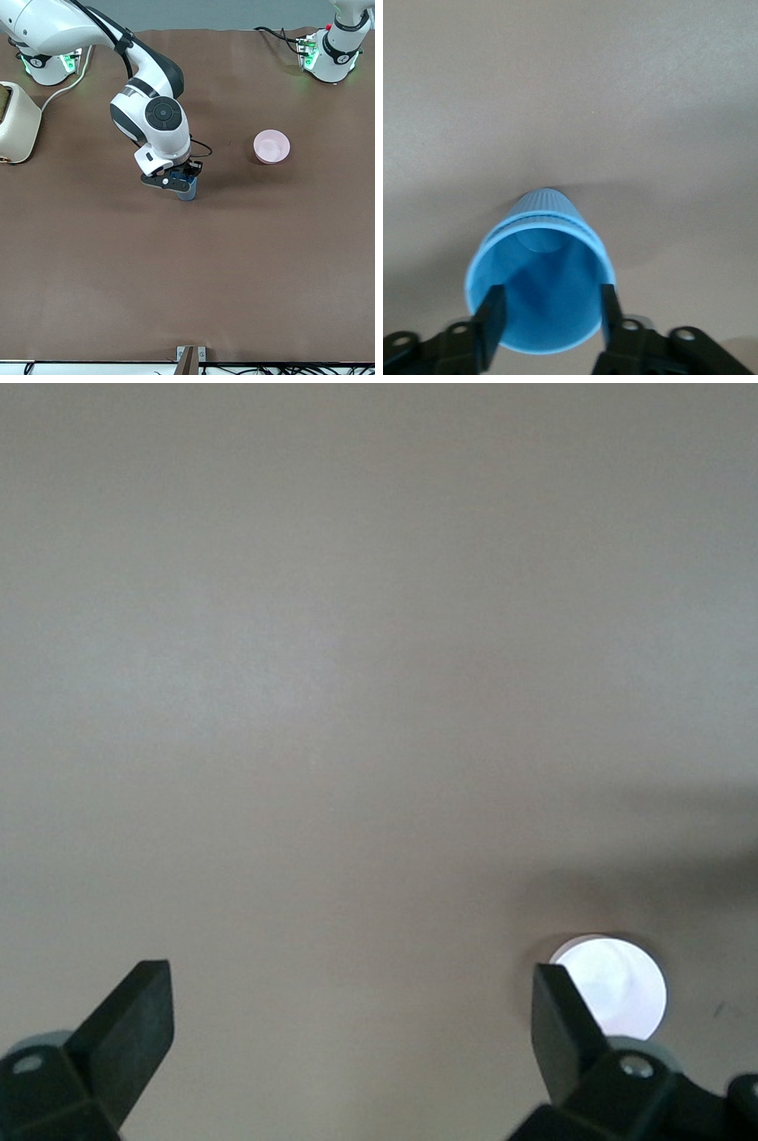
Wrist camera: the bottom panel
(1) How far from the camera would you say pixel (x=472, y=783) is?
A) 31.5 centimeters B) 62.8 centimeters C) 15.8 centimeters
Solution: B
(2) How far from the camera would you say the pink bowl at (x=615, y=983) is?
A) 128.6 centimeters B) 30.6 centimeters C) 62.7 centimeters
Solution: C
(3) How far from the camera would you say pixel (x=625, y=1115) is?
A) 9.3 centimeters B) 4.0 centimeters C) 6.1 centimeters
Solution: A
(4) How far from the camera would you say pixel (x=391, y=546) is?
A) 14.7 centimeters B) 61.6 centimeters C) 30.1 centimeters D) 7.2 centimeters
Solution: B
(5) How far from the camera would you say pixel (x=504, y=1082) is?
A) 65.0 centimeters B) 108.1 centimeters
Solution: A
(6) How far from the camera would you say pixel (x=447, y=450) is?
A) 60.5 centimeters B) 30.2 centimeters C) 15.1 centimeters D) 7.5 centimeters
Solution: A
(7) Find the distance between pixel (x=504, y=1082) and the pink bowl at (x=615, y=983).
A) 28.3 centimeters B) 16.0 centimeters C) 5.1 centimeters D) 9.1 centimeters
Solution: B
